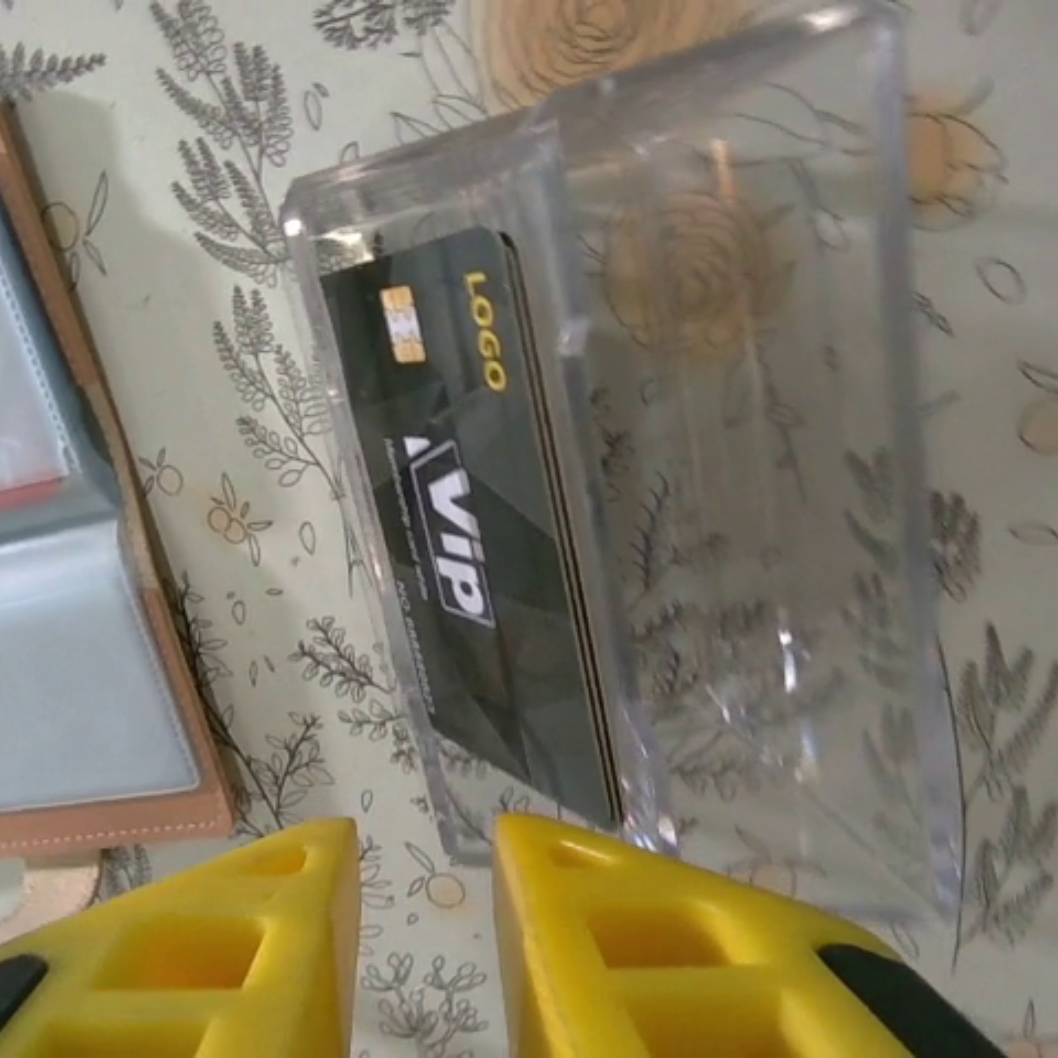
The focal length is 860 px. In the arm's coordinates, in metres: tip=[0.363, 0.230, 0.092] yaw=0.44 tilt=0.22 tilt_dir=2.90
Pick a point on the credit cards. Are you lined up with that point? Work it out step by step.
Credit cards: at (477, 508)
Going straight down, the gripper lands at: (472, 660)
Gap right in the picture ≈ 0.001 m
Gap up in the picture ≈ 0.027 m
Picture right, in the arm's axes = (cos(yaw), sin(yaw)) = (cos(0.44), sin(0.44)) = (0.905, 0.426)
Picture up, in the arm's axes = (-sin(yaw), cos(yaw)) = (-0.426, 0.905)
Move = gap right · picture right + gap up · picture up = 0.001 · (0.905, 0.426) + 0.027 · (-0.426, 0.905) = (-0.011, 0.025) m
Goal = tip + move = (0.363, 0.230) + (-0.011, 0.025) = (0.352, 0.255) m
Distance to move = √((-0.011)² + 0.025²) = 0.027 m
Lined up (within 0.02 m)? 0.027 ≥ 0.02, so no
